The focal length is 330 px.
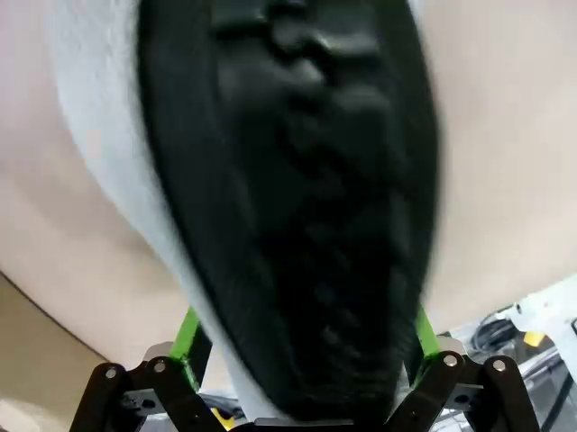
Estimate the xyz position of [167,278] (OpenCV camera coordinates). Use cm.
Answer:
(-5.9, 2.7, 15.0)

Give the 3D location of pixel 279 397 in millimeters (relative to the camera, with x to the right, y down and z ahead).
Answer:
(-3, 55, 93)

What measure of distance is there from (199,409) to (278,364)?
2.8 centimetres

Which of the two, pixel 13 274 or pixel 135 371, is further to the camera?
pixel 13 274

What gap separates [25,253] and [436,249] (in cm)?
21.6

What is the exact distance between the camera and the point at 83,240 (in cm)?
12.8

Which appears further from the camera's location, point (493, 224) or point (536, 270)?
point (536, 270)

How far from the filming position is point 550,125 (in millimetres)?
121

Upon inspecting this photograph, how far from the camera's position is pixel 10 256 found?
12.6 centimetres

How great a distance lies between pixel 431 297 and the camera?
0.197 m

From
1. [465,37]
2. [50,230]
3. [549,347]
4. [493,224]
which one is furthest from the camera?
[549,347]

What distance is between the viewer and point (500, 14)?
0.087m

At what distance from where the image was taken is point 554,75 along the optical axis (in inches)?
4.05

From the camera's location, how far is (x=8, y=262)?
0.422ft

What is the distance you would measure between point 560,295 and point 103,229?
20.49 inches

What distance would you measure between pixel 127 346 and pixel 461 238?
0.706 feet

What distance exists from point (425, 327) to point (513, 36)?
122 millimetres

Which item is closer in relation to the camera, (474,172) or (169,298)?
(474,172)

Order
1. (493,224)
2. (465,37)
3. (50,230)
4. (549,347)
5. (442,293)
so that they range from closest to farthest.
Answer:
(465,37) → (50,230) → (493,224) → (442,293) → (549,347)

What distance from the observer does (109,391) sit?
0.275ft

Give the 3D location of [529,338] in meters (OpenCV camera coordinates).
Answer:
(0.486, 0.234, 0.506)

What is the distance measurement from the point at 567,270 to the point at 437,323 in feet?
0.488

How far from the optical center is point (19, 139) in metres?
0.092
